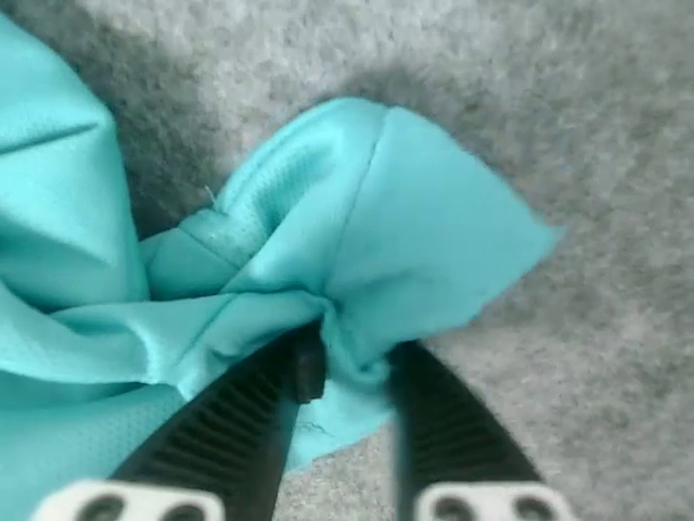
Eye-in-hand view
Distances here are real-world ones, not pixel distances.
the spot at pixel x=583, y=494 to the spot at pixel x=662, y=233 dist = 8.8 centimeters.
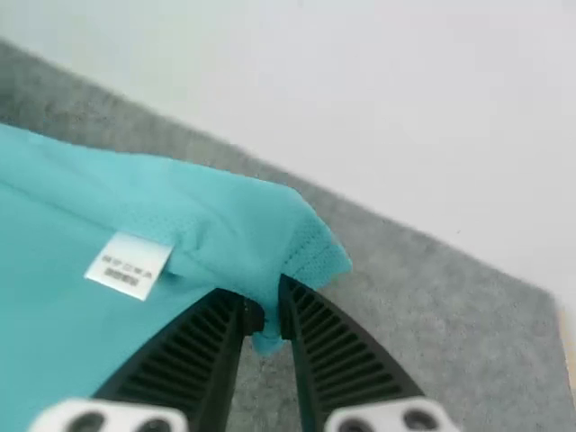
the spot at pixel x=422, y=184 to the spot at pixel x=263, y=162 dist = 13.4 centimeters.
